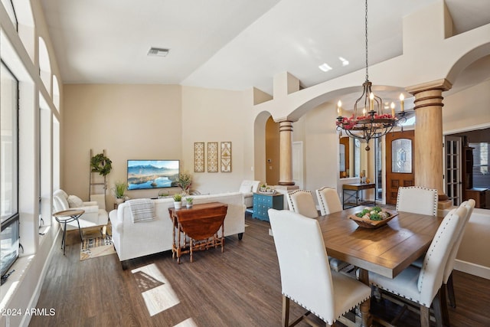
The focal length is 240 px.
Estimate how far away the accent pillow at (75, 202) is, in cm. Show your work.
Edges: (67, 201), (82, 201)
True span ≈ 28.9 cm
Apparent span = 82 − 67 = 15 px
Depth = focal length × true span / apparent span = 240 × 28.9 / 15 = 462.4 cm
